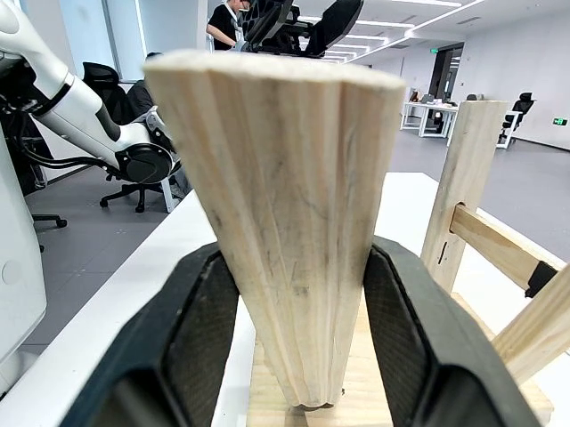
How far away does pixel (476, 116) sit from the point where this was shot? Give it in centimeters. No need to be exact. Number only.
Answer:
19
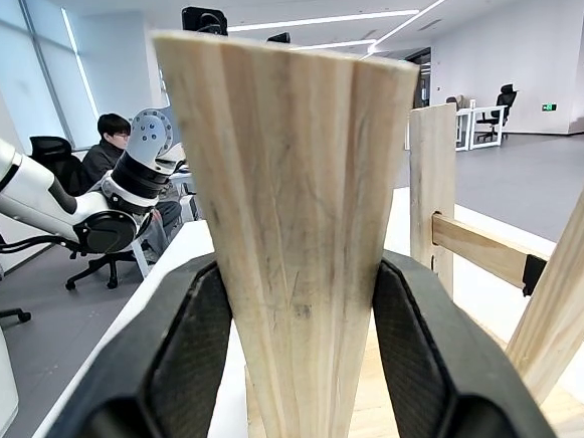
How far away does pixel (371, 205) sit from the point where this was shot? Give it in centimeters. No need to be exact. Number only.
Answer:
7
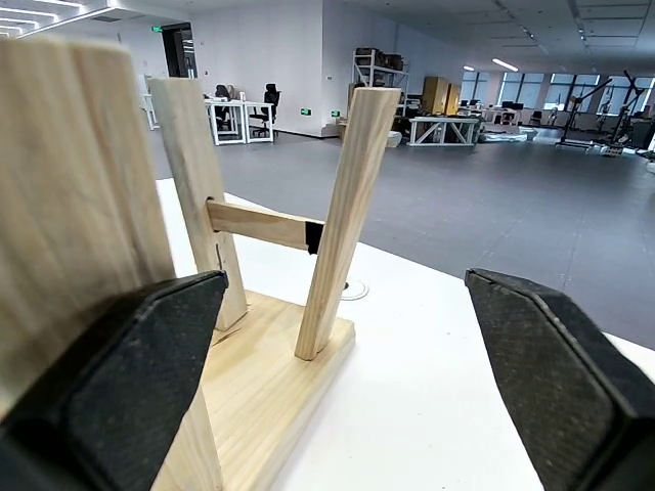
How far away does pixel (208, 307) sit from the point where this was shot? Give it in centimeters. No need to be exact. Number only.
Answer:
9
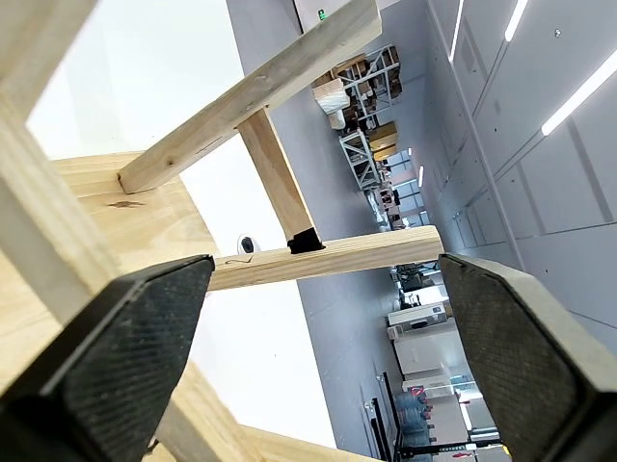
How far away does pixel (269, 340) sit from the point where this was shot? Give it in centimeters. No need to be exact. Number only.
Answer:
38
